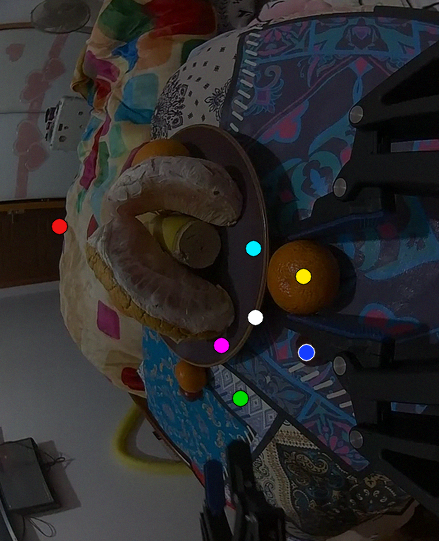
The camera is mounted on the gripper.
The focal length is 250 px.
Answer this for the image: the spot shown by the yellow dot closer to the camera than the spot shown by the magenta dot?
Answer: yep
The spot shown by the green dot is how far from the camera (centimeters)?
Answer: 18.6 centimeters
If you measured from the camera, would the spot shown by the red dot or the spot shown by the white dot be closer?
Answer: the spot shown by the white dot
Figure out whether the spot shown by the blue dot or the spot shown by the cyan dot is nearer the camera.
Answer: the spot shown by the blue dot
